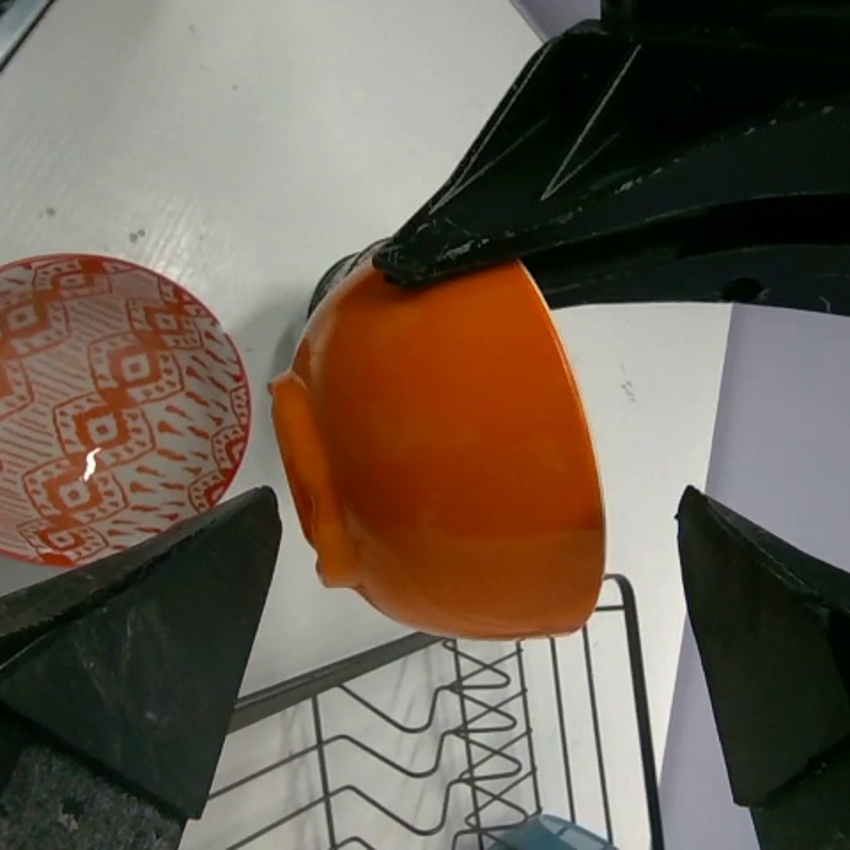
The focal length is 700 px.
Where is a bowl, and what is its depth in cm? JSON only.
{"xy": [432, 424], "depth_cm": 14.1}
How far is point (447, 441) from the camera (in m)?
0.141
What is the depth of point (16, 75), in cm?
33.5
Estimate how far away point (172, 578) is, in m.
0.105
